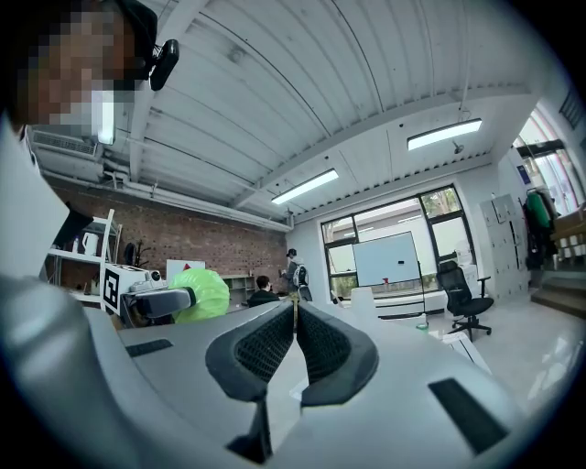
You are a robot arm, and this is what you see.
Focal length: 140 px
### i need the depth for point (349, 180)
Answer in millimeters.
2656

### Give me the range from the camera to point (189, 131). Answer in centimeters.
120.6

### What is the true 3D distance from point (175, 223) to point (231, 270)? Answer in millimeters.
1437

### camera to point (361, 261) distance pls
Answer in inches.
104.5

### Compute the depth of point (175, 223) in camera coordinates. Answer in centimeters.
203.2

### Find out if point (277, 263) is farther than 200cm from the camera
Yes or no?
yes

